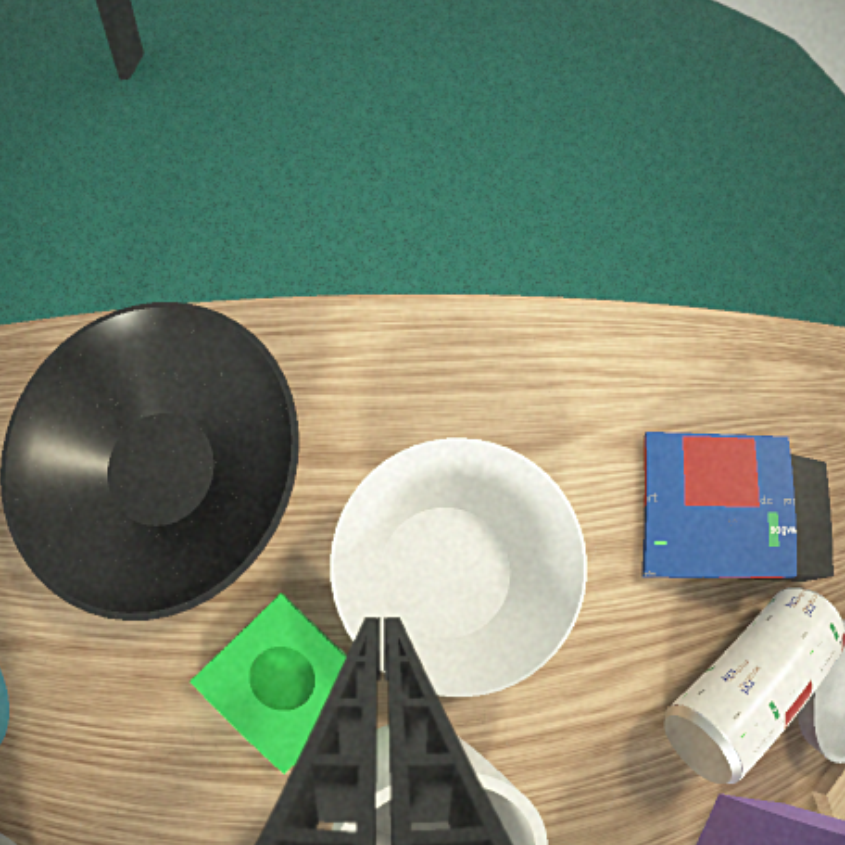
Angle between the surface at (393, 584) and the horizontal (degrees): 0°
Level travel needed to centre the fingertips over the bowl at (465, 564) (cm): 5.0 cm
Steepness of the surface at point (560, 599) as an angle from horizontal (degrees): 66°
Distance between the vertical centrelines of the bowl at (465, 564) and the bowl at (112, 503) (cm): 17.6 cm
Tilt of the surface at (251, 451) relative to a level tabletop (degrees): 37°
